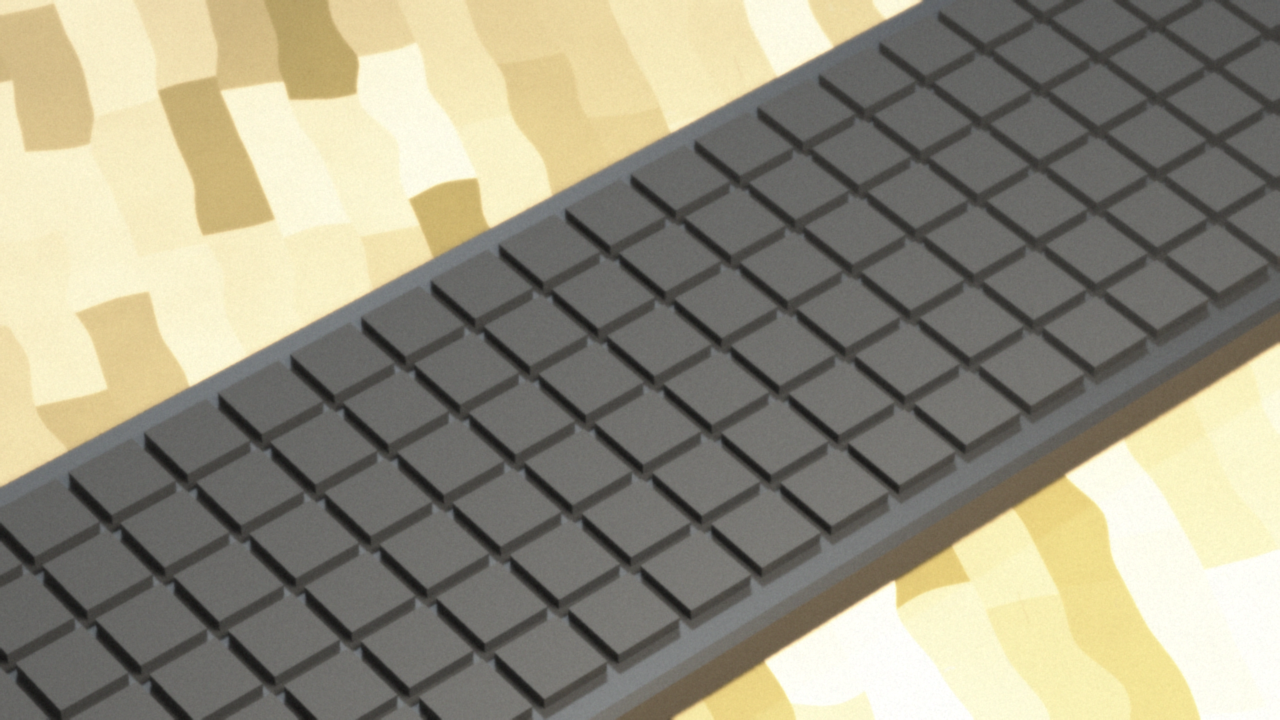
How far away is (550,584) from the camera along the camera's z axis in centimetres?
81.5

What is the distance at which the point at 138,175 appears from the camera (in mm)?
929

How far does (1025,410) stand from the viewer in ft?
2.816

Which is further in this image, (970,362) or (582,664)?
(970,362)

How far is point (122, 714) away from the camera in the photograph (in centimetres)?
78.8

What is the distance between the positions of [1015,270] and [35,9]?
0.253 metres

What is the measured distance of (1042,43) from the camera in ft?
3.098

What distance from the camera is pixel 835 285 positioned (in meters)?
0.886

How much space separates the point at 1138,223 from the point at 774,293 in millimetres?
85

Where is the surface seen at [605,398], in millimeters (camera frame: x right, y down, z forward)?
(-7, 8, 855)

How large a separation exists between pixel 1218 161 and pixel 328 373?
212 millimetres

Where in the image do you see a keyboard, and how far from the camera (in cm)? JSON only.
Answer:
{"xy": [681, 389], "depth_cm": 85.7}

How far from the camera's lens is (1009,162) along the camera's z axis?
91.3 cm

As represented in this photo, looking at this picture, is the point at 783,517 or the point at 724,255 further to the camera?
the point at 724,255

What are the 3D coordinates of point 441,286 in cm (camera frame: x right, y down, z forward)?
(-4.3, -1.6, 87.9)

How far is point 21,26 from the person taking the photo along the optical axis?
3.175 ft

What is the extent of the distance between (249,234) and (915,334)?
0.157 m

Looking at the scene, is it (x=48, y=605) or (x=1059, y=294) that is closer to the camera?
(x=48, y=605)
